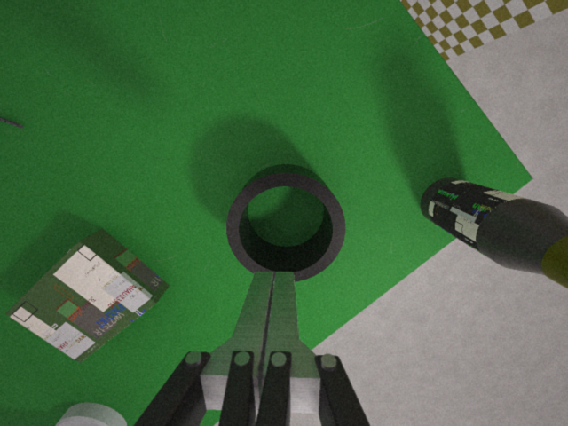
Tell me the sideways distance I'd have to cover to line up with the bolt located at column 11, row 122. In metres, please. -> Left 0.237 meters.
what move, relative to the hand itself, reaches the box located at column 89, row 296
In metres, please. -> Left 0.193 meters / down 0.081 meters / forward 0.081 meters.
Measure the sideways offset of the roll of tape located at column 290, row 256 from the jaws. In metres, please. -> Right 0.008 meters.
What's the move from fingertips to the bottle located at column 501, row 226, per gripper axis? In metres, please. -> Right 0.139 meters / up 0.020 meters / forward 0.036 meters.
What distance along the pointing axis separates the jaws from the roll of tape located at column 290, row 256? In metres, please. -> 0.096 meters.
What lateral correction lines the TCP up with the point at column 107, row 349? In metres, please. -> Left 0.224 meters.
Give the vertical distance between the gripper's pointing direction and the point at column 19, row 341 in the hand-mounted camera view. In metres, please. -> Down 0.175 meters.
